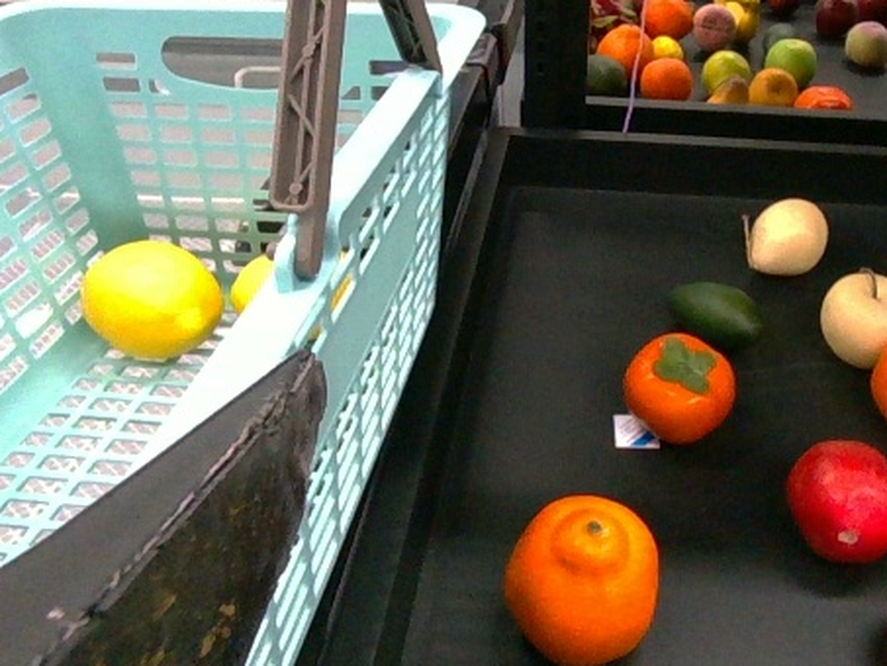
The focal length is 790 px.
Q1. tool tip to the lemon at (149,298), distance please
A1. about 0.412 metres

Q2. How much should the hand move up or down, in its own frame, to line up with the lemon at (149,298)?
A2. down by 0.185 metres

